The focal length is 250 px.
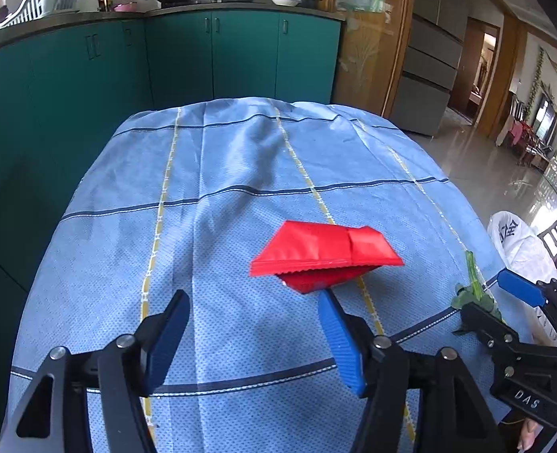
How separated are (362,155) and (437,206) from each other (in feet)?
0.400

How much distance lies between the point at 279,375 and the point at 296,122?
0.336 meters

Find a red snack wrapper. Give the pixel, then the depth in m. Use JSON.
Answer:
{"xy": [325, 254], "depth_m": 0.106}

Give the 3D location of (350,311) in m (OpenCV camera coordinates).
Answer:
(0.051, 0.059, 0.159)

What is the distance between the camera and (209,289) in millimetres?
159

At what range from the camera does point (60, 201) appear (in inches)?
19.23

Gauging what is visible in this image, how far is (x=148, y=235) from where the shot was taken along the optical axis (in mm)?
184

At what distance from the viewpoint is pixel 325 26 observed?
3.893 ft

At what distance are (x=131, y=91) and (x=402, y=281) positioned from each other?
1357mm

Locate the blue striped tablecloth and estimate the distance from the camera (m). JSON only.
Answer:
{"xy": [222, 167], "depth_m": 0.256}

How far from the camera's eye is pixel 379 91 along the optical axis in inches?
42.89

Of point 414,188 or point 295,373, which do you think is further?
point 414,188

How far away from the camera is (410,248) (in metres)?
0.206

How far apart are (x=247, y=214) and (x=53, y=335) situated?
19.2 cm

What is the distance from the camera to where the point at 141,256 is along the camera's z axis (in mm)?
170

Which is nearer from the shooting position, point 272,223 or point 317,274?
point 317,274

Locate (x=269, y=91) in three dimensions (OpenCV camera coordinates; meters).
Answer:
(-0.039, -0.919, 1.501)

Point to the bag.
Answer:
(517, 247)

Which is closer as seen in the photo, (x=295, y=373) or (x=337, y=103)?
(x=295, y=373)

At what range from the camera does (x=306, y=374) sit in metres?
0.127

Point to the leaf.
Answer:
(472,290)
